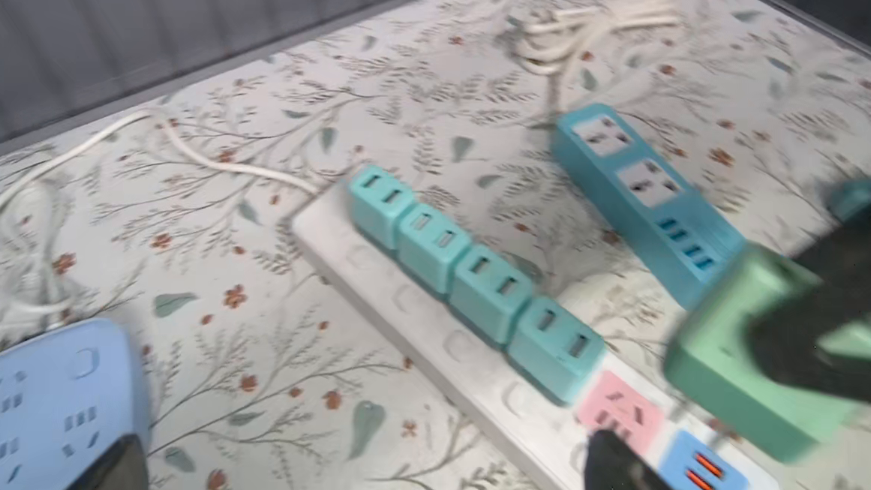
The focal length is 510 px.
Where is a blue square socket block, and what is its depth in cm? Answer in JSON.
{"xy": [686, 242], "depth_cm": 33.4}
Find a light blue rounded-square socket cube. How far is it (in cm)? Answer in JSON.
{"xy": [436, 239], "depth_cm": 29.4}
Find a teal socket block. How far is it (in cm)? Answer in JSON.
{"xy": [491, 293], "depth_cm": 27.1}
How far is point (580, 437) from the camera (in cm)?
26.7
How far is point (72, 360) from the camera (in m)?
0.31
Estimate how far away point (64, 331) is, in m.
0.32
